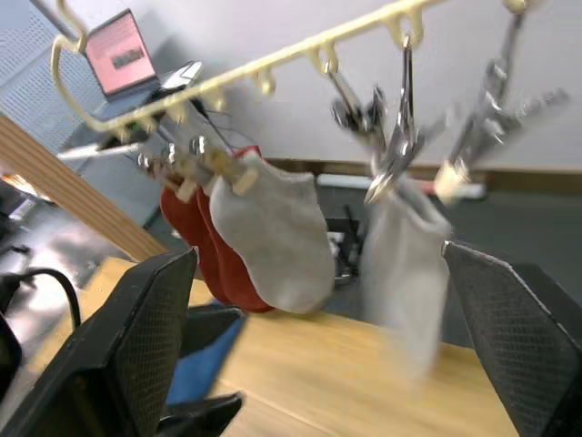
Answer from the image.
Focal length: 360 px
Could you estimate how far the spot at (125, 221) is from the camera? Answer in a sentence. Seen from the camera, the spot at (125, 221) lies at a depth of 0.534 metres.
Could you estimate how far the spot at (355, 349) is from the camera? Answer in a sentence. Seen from the camera, the spot at (355, 349) lies at a depth of 0.348 metres.
Could you estimate how far the spot at (243, 364) is from the camera? Answer in a sentence. Seen from the camera, the spot at (243, 364) lies at a depth of 0.390 metres.
Could you estimate how far the spot at (548, 368) is from the camera? Answer in a sentence. Seen from the camera, the spot at (548, 368) lies at a depth of 0.062 metres.
Could you estimate how far the spot at (127, 355) is from the camera? Answer in a sentence. Seen from the camera, the spot at (127, 355) lies at a depth of 0.061 metres.
Could you estimate how far the spot at (282, 399) is from the camera? Answer in a sentence. Seen from the camera, the spot at (282, 399) lies at a depth of 0.349 metres.
Checking: how far is the spot at (548, 368) from the spot at (282, 399)? Answer in a sentence. The real-world distance between the spot at (548, 368) and the spot at (282, 399) is approximately 0.330 metres.
Say the depth of the spot at (170, 374). Answer in a sentence. The image puts the spot at (170, 374) at a depth of 0.081 metres.
